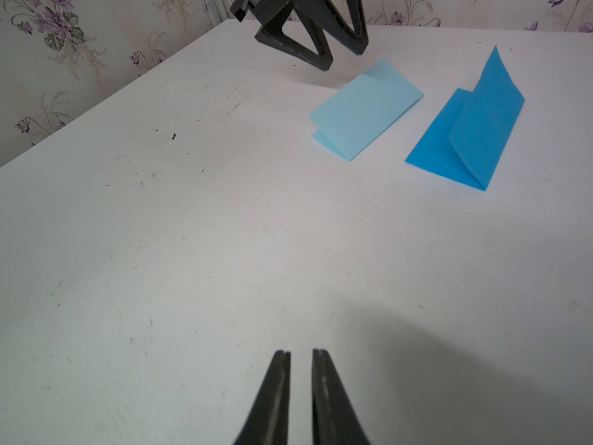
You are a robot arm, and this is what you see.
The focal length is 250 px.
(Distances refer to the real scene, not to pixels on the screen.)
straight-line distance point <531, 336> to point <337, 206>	14.2 centimetres.
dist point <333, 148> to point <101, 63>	52.6 centimetres.
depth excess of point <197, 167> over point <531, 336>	14.8 centimetres.
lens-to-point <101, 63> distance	48.5 centimetres.
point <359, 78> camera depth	25.3 centimetres.
